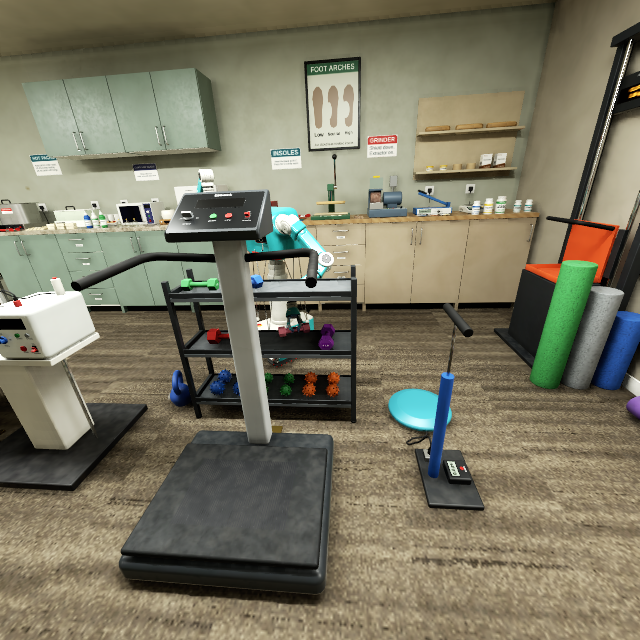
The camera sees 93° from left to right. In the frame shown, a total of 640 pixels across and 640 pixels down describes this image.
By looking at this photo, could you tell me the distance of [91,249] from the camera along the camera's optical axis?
303.0 centimetres

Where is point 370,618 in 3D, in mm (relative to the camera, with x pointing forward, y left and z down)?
(886, -149, 878)

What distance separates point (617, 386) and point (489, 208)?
1.599 meters

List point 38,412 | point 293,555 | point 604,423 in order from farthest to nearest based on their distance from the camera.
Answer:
point 604,423 > point 38,412 > point 293,555

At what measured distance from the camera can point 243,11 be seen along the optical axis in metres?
2.322

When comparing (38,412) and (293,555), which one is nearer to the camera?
(293,555)

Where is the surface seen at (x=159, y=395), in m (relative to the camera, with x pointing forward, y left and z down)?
(1.919, 1.023, 0.481)

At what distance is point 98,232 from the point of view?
9.715 feet

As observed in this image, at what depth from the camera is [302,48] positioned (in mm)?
2641

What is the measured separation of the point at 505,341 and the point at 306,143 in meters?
2.527

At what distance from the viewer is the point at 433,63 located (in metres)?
2.606

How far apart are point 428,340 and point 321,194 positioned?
1822mm

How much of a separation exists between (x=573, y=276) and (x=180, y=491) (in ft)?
6.811

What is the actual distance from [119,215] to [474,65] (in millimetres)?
3558

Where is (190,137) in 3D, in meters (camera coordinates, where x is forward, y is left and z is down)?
(2.710, 1.166, -1.643)

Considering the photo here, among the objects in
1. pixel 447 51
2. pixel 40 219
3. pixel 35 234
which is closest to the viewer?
pixel 447 51

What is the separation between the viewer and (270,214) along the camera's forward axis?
102.5 cm

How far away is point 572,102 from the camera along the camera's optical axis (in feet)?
7.269

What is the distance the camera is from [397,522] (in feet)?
3.723

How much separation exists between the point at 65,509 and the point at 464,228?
10.326ft

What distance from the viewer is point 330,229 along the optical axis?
2.754 metres

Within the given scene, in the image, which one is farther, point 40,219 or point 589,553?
point 40,219

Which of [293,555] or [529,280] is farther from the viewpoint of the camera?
[529,280]
